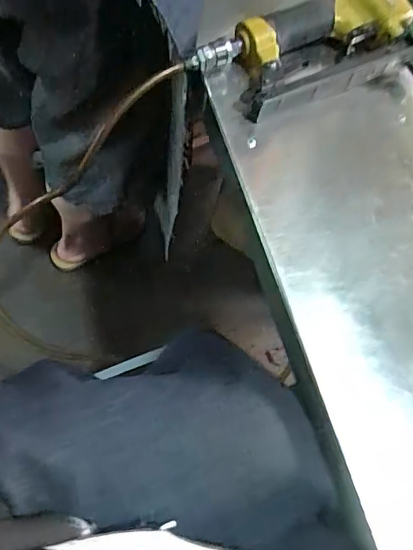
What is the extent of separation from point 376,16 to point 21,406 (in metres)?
0.507

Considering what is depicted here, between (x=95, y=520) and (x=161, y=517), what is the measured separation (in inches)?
1.98

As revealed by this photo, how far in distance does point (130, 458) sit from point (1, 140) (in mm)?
750

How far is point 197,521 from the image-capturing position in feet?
1.249

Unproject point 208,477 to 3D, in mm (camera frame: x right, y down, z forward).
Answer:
(1, 156, 382)

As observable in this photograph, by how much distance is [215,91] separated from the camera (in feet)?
1.764

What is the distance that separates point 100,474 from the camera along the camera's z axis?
0.372 meters

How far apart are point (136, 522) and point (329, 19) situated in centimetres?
51.7

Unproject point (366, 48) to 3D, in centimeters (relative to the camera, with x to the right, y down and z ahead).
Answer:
(16.0, -22.9, 53.6)

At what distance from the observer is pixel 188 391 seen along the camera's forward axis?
15.48 inches

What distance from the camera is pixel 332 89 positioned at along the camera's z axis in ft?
1.690

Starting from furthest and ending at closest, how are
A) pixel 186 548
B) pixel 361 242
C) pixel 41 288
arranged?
pixel 41 288 > pixel 361 242 > pixel 186 548

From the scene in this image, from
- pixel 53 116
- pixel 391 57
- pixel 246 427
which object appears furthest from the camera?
pixel 53 116

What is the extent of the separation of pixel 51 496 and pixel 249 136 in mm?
369

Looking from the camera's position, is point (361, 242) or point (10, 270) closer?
point (361, 242)

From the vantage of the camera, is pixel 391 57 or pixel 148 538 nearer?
pixel 148 538

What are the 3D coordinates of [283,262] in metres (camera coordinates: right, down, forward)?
(0.064, -0.010, 0.436)

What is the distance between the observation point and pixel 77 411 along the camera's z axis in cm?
38.7

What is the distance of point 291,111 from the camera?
0.515 metres

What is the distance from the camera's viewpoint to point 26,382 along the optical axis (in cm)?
42.3

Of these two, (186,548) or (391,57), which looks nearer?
(186,548)

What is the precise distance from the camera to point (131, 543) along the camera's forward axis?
35.0 cm

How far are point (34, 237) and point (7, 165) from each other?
22.0 cm
